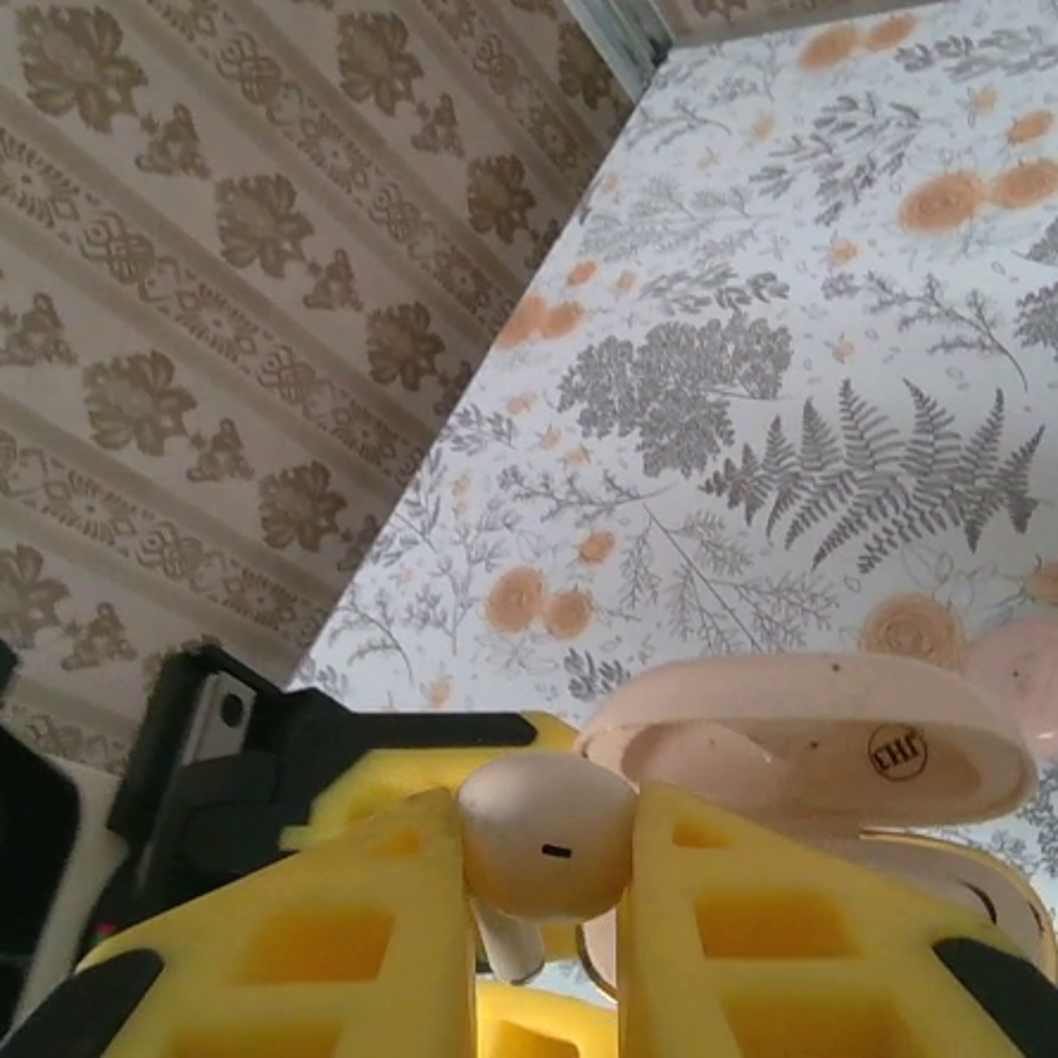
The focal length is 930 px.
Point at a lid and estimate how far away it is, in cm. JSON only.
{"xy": [807, 742], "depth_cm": 11.2}
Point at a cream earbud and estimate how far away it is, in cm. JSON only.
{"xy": [550, 819], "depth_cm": 8.1}
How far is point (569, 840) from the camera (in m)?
0.080
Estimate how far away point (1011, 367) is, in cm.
40.6
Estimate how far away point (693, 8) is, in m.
0.724
